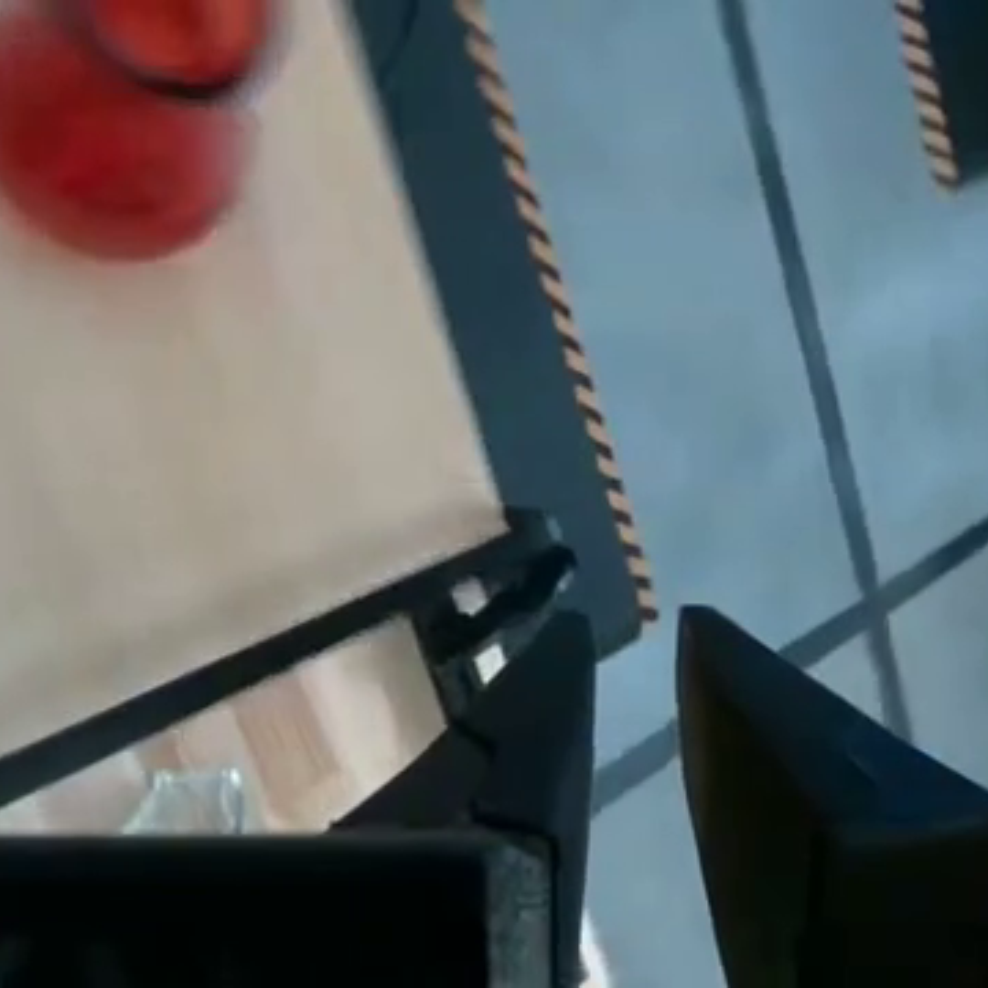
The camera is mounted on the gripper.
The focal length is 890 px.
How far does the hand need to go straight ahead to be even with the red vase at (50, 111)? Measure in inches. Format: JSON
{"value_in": 4.8}
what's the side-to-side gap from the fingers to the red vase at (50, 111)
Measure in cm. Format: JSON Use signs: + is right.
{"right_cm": -12.6}
